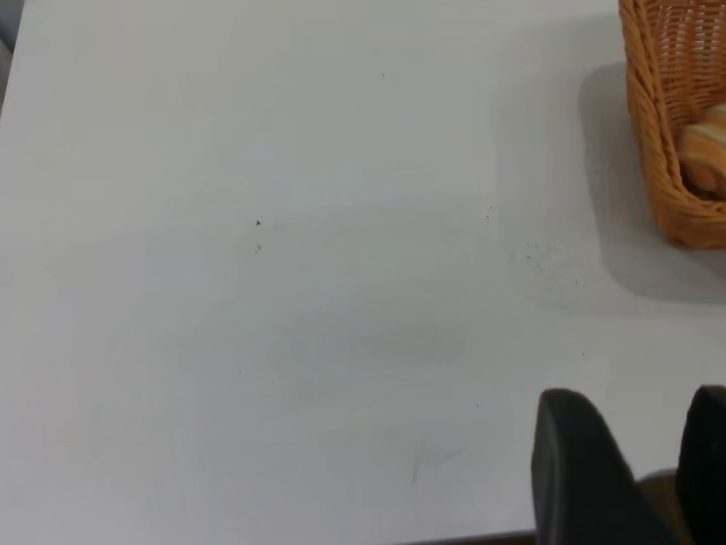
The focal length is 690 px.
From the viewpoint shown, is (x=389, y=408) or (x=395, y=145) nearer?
(x=389, y=408)

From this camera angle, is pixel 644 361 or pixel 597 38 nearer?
pixel 644 361

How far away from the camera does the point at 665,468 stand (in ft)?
1.336

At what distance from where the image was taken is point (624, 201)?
492mm

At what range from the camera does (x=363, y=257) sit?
0.488 m

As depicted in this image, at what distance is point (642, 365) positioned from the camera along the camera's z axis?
43.7 cm

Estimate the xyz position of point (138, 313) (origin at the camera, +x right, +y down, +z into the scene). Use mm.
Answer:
(-160, 23, 481)

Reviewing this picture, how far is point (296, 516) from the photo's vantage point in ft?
1.355

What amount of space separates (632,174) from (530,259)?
4.02 inches

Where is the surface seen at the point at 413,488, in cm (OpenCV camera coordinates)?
(2.5, 12.4, 41.5)

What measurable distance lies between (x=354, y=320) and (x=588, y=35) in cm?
30.6

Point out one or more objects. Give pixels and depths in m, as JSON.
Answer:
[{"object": "bread", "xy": [709, 159], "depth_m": 0.440}, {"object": "basket", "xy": [657, 136], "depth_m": 0.404}]

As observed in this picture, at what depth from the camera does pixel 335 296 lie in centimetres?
47.5

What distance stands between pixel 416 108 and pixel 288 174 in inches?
4.46

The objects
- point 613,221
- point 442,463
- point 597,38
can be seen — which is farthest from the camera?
point 597,38

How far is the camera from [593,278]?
466 millimetres

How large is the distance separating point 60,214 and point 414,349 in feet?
0.935

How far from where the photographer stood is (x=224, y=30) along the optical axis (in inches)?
23.43
